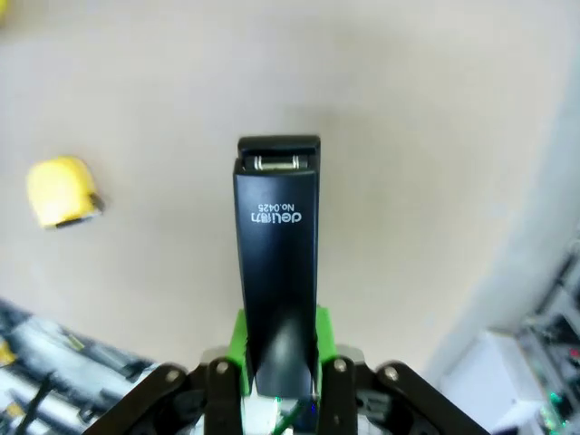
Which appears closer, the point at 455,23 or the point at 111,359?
the point at 455,23

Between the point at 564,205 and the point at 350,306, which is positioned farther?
the point at 564,205

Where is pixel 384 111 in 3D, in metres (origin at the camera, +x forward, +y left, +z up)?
(0.203, -0.062, 0.075)

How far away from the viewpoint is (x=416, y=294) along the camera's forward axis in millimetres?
275

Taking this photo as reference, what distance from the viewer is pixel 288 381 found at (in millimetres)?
125

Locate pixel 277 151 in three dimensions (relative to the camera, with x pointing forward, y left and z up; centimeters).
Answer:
(10.0, 0.4, 2.3)

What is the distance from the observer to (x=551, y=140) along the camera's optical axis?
1.032m

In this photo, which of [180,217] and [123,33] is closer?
[123,33]

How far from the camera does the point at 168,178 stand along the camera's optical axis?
9.31 inches

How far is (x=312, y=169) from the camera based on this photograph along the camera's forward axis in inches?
3.76

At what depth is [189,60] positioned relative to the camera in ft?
0.632

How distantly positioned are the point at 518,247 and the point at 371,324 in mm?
1365

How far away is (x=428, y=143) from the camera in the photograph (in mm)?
211

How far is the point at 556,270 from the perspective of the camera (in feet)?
4.214

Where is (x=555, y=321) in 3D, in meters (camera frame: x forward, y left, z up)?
(1.200, -1.316, -0.476)

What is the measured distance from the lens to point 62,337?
1.890 ft

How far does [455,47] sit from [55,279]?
1.416 feet

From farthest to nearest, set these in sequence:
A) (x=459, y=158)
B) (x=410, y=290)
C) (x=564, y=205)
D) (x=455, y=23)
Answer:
(x=564, y=205) > (x=410, y=290) > (x=459, y=158) > (x=455, y=23)

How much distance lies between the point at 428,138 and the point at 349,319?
174 millimetres

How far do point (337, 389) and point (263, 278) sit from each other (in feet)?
0.140

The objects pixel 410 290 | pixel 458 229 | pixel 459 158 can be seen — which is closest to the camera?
pixel 459 158

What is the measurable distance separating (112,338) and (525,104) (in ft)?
1.536

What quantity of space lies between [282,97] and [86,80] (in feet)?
0.499
